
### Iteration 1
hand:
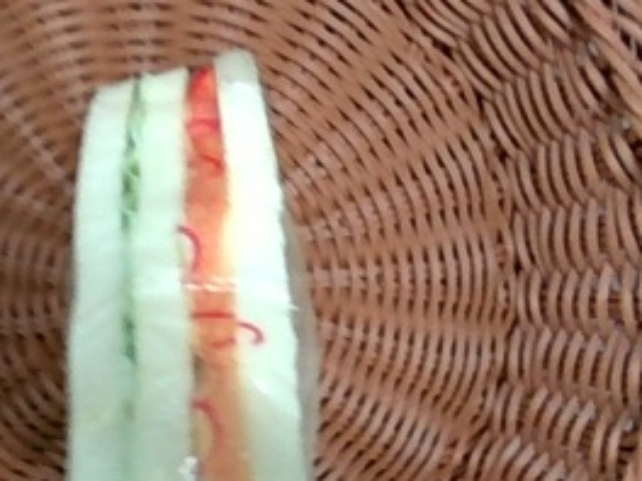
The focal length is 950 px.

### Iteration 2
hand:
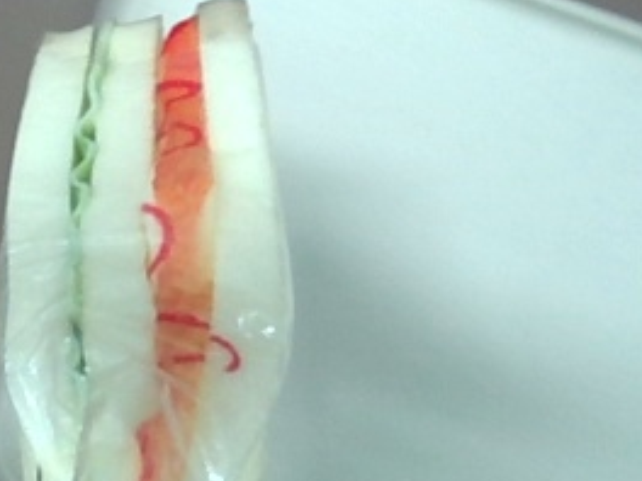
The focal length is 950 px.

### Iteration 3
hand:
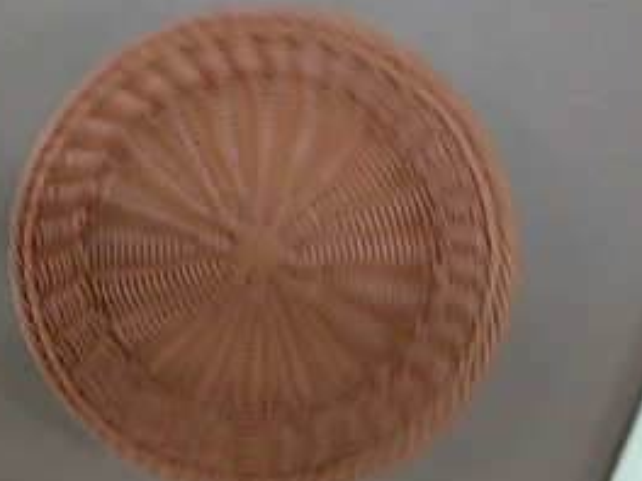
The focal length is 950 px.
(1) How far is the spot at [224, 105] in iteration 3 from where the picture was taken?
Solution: 57.4 centimetres from the camera.
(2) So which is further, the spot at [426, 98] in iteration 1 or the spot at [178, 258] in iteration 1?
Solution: Probably the spot at [426, 98] in iteration 1.
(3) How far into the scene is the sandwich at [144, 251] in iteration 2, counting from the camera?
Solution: The depth is 14.4 centimetres.
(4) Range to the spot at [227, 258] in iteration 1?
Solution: It's 20.1 centimetres away.
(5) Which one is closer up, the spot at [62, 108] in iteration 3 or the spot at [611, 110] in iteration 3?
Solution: It looks like the spot at [62, 108] in iteration 3 is nearer.
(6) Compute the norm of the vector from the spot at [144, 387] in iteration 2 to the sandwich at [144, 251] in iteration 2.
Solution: About 2.2 centimetres.
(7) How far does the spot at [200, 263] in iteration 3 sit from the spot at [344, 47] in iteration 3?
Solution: Around 16.1 centimetres.
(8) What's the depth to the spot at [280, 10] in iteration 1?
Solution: It's roughly 27.6 centimetres from the lens.
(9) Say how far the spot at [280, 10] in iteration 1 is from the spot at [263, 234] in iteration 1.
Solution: About 9.6 centimetres.
